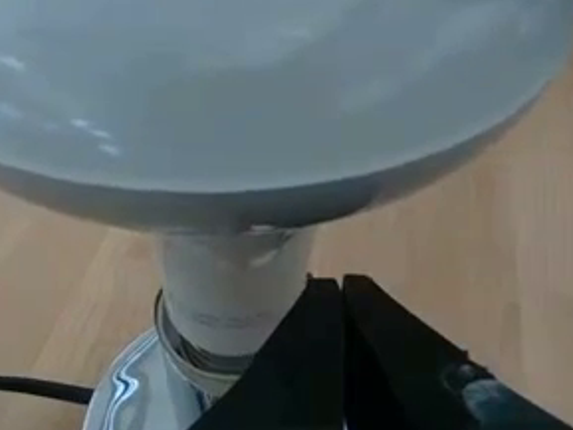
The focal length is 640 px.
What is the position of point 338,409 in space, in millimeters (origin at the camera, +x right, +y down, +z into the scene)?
(5, 19, 65)

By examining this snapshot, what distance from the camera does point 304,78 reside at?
74mm

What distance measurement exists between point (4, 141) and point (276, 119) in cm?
3.1

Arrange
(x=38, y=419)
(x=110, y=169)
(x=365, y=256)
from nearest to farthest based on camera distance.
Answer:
1. (x=110, y=169)
2. (x=38, y=419)
3. (x=365, y=256)

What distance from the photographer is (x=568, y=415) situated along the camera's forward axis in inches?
8.53

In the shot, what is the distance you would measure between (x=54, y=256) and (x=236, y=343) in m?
0.17

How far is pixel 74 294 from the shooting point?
9.92 inches

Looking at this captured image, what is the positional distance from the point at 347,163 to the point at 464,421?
0.03 metres

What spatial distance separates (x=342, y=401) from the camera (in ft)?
0.22

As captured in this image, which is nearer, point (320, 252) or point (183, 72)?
point (183, 72)

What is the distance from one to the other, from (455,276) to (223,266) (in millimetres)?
173

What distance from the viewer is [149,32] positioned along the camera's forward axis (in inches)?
2.90

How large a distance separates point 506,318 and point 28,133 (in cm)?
21.1

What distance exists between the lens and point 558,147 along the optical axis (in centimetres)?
31.5

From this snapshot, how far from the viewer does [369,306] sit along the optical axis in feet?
0.30

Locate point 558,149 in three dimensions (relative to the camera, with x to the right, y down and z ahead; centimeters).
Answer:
(13.3, -3.2, 31.4)

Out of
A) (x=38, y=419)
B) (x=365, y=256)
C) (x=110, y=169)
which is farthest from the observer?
(x=365, y=256)

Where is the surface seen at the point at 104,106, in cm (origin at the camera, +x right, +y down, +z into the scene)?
(-2.1, -1.2, 7.2)

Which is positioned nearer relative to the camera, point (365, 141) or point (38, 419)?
point (365, 141)

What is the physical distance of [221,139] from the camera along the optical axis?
0.07 m

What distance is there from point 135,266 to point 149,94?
198 millimetres

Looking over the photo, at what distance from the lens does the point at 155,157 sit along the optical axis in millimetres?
72

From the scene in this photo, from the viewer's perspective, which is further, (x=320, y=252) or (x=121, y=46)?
(x=320, y=252)
